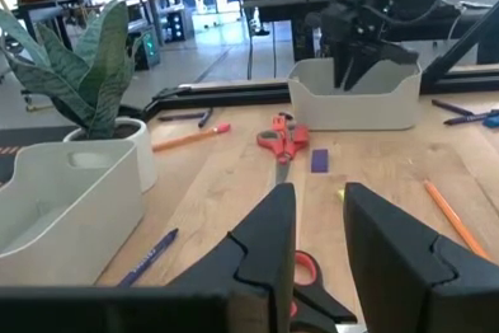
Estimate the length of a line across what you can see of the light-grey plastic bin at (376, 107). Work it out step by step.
Physical size ≈ 17.5 cm
Edge pixels: (291, 94), (418, 94)
Apparent size = 418 - 291 = 127 px
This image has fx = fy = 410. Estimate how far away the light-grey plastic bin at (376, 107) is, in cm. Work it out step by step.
Distance from the camera = focal length × physical size / apparent size = 410 × 17.5 / 127 = 56.5 cm
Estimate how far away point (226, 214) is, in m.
0.434
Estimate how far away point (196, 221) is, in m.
0.427
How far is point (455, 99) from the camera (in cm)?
68.1
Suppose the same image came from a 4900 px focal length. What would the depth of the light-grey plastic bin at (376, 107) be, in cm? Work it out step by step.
Distance from the camera = focal length × physical size / apparent size = 4900 × 17.5 / 127 = 675.2 cm
